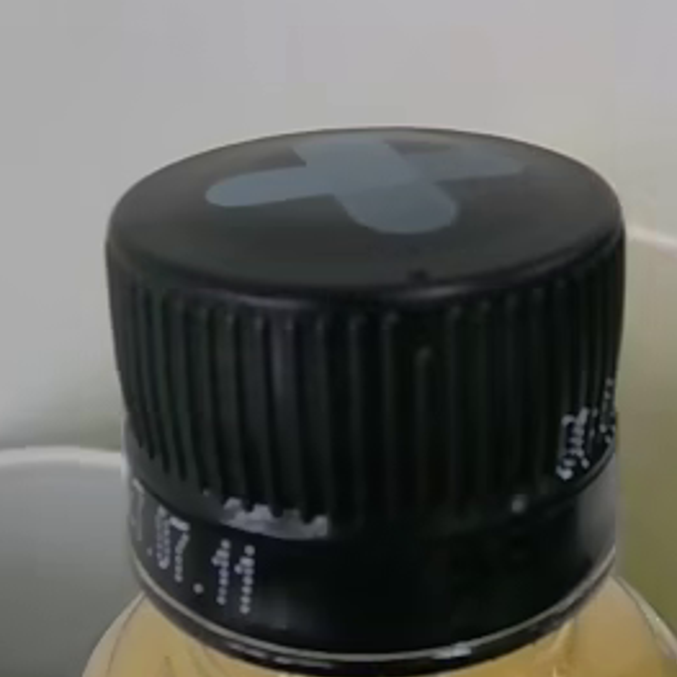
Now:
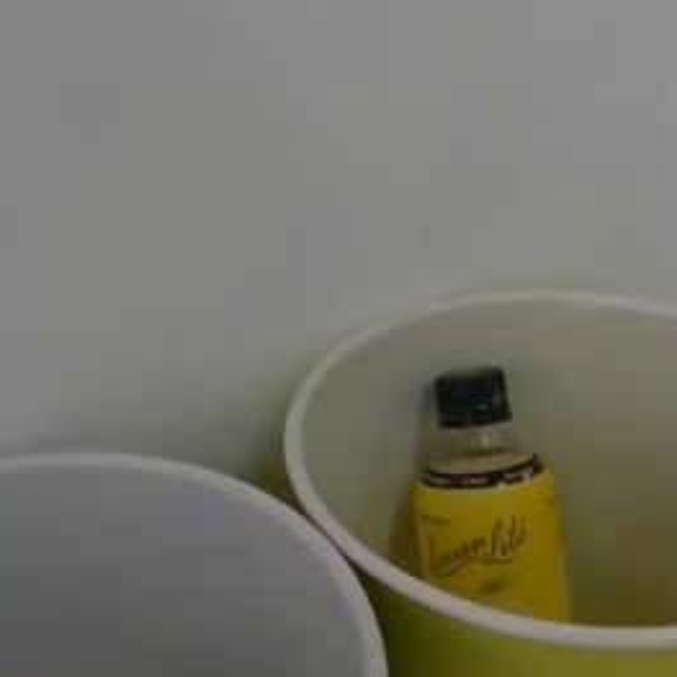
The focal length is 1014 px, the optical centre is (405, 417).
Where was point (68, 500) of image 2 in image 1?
[33, 497]
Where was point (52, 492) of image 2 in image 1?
[16, 491]
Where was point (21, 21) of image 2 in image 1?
out of view
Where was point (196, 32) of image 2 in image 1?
out of view
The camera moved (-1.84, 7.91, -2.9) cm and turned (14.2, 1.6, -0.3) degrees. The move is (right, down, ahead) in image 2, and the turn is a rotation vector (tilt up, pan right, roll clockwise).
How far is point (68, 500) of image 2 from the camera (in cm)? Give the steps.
Match in image 1: (33, 497)
Lens distortion: small
Without the rotation = (33, 497) rotated by (-14.2, -1.6, 0.3) degrees = (-21, 761)
Disparity in y = 761 - 500 = 261 px
Pixels from centre = 761 - 417 = 344 px
Depth = (focal length * move down - pixels from centre * move ahead) / disparity = (1014 * 7.91 - 344 * (-2.9)) / 261 = (8020.74 - (-997.6)) / 261 = 9018.34 / 261 = 34.6 cm
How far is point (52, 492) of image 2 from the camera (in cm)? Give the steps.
Match in image 1: (16, 491)
Lens distortion: small
Without the rotation = (16, 491) rotated by (-14.2, -1.6, 0.3) degrees = (-39, 754)
Disparity in y = 754 - 492 = 262 px
Pixels from centre = 754 - 417 = 337 px
Depth = (focal length * move down - pixels from centre * move ahead) / disparity = (1014 * 7.91 - 337 * (-2.9)) / 262 = (8020.74 - (-977.3)) / 262 = 8998.04 / 262 = 34.3 cm
